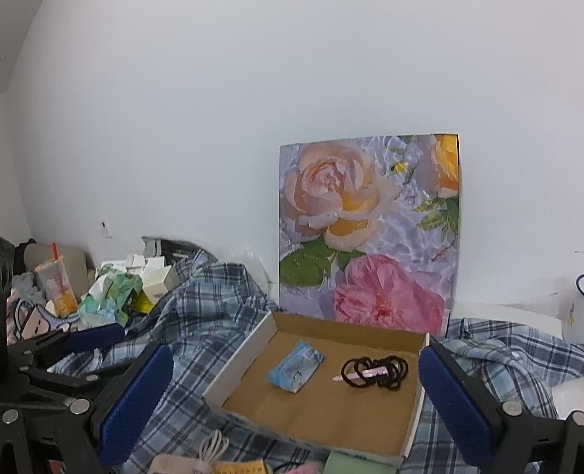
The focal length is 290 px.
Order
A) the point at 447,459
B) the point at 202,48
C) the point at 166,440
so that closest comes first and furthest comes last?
the point at 447,459 < the point at 166,440 < the point at 202,48

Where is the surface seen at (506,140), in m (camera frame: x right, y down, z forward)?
(0.324, -0.156, 0.341)

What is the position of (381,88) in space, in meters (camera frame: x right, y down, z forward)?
(0.142, -0.240, 0.411)

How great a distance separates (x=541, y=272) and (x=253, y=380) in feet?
1.654

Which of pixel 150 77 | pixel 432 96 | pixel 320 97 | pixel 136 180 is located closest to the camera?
pixel 432 96

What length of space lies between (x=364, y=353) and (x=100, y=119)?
104.4 cm

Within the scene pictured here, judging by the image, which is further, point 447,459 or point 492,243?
point 492,243

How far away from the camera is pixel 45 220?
1.512 metres

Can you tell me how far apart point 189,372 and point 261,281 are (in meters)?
0.272

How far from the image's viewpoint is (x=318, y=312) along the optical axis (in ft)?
1.582

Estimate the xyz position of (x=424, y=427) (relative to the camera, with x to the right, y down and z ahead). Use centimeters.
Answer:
(14.8, 20.9, 25.0)

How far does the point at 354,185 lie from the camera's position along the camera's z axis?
0.433 m

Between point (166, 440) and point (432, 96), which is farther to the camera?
point (432, 96)

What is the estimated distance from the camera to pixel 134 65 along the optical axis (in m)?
0.644

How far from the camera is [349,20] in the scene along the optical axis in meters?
0.389

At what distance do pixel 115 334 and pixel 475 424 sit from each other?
0.854 feet

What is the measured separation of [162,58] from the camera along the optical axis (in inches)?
23.19

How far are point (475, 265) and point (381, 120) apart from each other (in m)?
0.289

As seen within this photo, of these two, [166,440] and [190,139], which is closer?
[166,440]

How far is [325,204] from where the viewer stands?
0.464 meters

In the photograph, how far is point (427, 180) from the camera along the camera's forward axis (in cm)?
37.2

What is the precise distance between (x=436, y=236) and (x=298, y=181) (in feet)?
0.782

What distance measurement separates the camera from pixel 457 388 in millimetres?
71
